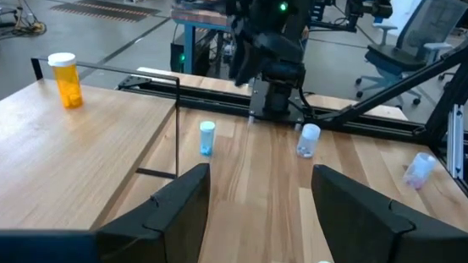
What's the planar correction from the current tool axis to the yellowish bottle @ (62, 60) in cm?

21.1 left, then 2.5 up

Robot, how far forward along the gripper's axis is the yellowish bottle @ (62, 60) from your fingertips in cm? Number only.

21.4

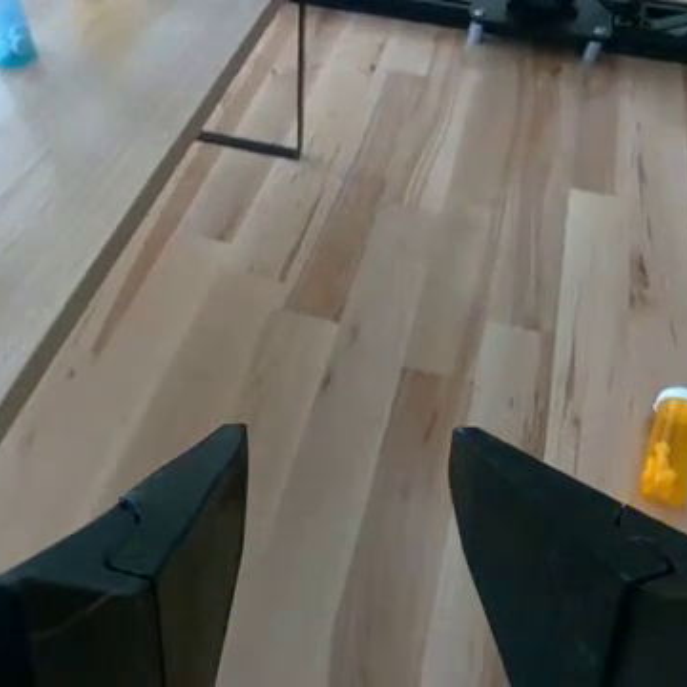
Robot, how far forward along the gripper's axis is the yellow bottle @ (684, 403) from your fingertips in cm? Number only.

21.2

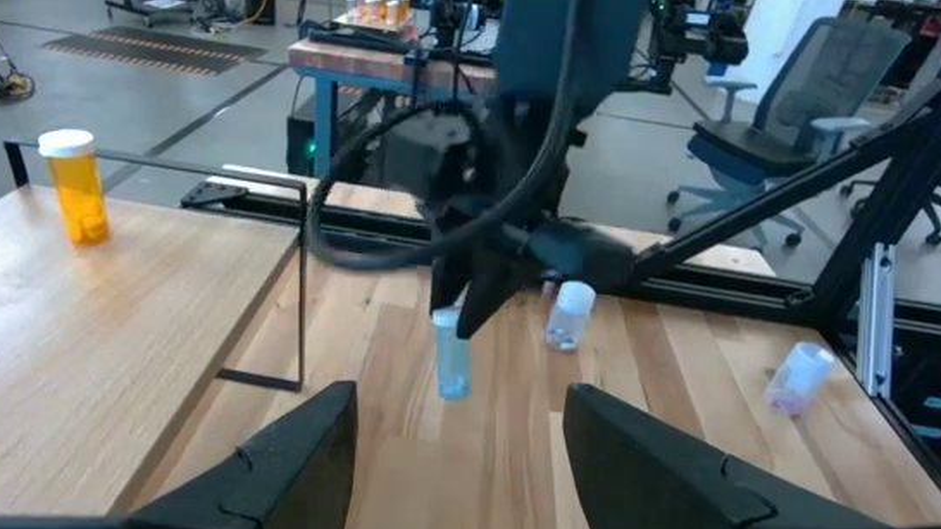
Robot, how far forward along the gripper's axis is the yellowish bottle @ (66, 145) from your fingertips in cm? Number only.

21.5

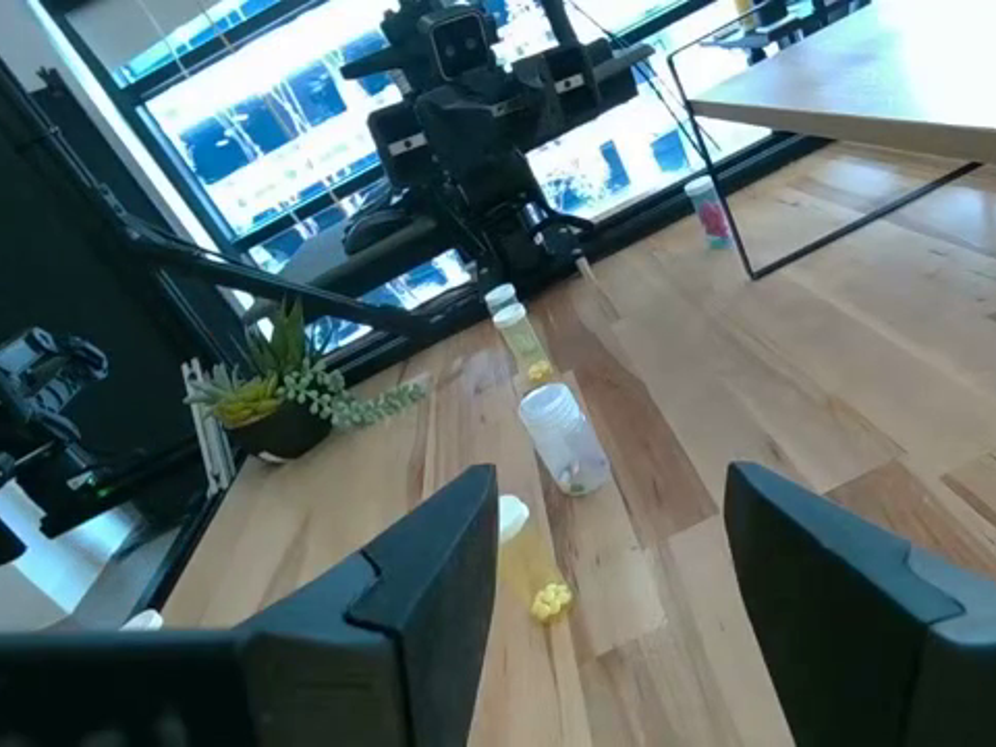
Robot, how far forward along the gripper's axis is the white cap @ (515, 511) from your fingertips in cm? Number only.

16.3

